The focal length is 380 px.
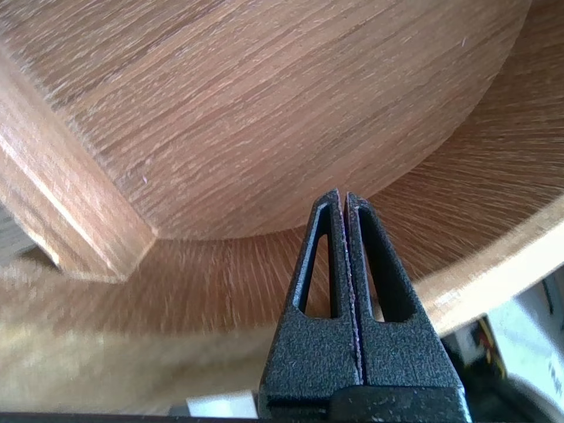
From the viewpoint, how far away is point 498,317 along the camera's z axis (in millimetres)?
479

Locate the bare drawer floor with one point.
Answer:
[239,118]

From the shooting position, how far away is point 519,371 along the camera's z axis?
492 mm

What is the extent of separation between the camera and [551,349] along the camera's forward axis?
0.495 m

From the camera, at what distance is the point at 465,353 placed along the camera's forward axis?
0.535 meters

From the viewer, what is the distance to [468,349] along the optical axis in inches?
21.09

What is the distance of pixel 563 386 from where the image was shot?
50.9 centimetres

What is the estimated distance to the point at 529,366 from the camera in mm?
494
